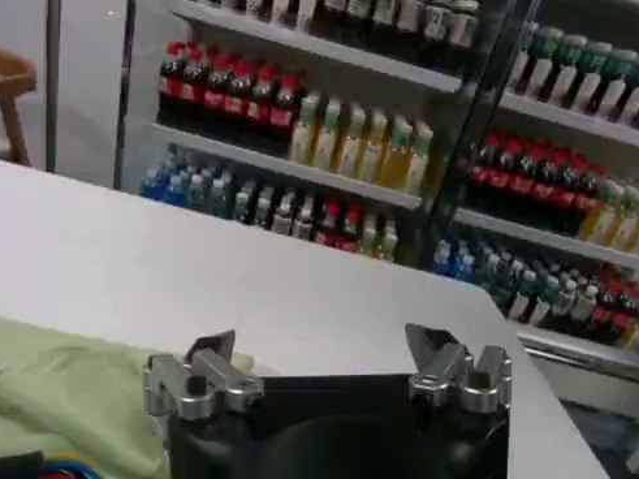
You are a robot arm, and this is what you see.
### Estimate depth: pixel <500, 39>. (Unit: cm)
109.1 cm

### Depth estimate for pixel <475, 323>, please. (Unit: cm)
56.3 cm

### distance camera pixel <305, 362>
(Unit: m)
0.401 m

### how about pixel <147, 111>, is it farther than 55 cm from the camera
Yep

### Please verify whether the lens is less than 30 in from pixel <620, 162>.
Nope

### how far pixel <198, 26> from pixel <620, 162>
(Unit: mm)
1614 mm

